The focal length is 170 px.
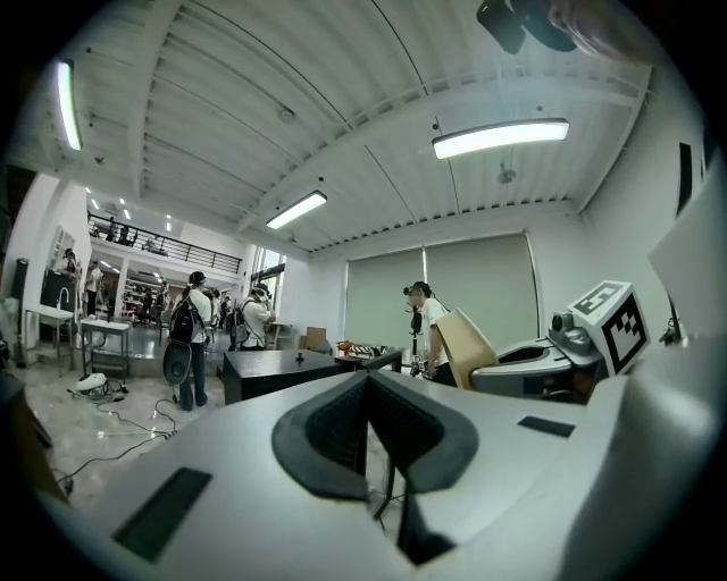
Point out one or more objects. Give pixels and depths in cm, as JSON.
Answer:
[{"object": "fridge", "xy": [278, 364], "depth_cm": 45.8}, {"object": "container", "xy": [465, 345], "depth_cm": 18.6}]

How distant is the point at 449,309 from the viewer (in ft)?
8.465

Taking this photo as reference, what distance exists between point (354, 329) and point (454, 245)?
241.8 centimetres

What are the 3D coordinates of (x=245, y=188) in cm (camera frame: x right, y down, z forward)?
(-159.5, -135.9, 185.2)

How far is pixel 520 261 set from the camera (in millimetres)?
2057

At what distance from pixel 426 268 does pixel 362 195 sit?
1.584m

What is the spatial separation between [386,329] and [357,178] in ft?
8.025

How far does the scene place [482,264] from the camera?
2.382 metres

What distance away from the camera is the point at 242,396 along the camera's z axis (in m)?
0.295

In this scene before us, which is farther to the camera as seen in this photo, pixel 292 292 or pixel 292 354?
pixel 292 292

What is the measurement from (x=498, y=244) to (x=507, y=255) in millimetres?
230

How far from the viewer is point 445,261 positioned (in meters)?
2.690

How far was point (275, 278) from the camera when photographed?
4785mm

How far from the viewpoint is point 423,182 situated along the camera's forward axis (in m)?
1.811

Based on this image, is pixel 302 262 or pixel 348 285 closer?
pixel 348 285

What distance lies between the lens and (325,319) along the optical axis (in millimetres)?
3600

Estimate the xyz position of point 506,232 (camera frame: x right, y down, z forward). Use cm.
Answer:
(215.5, -86.9, 209.3)

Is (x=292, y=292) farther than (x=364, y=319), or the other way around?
(x=292, y=292)
